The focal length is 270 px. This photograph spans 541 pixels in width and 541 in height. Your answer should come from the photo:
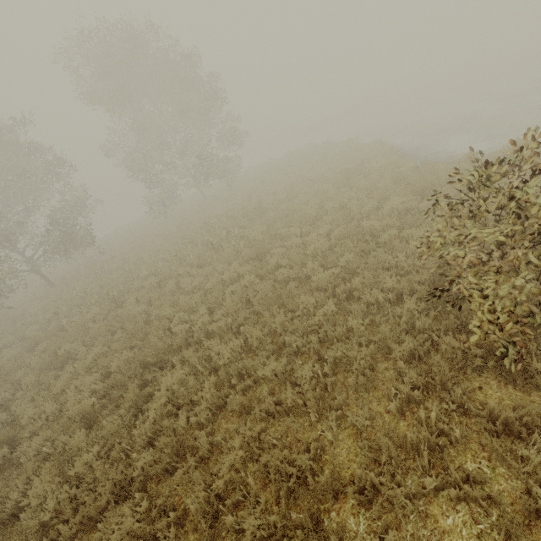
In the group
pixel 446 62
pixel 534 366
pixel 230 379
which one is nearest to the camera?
pixel 534 366

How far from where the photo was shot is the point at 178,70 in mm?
20781

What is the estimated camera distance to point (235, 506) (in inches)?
149

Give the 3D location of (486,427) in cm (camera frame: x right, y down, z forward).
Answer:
(260, 189, 326)

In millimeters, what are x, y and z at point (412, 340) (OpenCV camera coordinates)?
(2360, 1162, 4508)

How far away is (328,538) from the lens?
2873 mm

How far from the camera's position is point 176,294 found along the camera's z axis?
33.9 feet

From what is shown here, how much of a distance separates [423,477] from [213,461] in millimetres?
3137

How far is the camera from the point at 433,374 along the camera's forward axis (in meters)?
3.80

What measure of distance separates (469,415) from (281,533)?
2.82 metres

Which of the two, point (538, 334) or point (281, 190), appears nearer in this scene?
point (538, 334)

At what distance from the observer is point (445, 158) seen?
11.9 meters

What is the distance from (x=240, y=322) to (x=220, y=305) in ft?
3.92

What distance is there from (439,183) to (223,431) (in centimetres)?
950

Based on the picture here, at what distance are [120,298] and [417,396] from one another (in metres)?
12.1

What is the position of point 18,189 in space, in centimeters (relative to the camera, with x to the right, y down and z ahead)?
(-1673, -535, 1794)

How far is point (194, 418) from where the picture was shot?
5047mm

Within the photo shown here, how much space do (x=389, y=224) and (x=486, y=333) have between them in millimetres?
4768

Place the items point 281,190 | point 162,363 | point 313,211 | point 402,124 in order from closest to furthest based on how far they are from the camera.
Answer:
1. point 162,363
2. point 313,211
3. point 281,190
4. point 402,124

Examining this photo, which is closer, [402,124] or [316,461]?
[316,461]

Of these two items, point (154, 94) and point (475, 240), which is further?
point (154, 94)

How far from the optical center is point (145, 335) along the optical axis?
8.72 metres
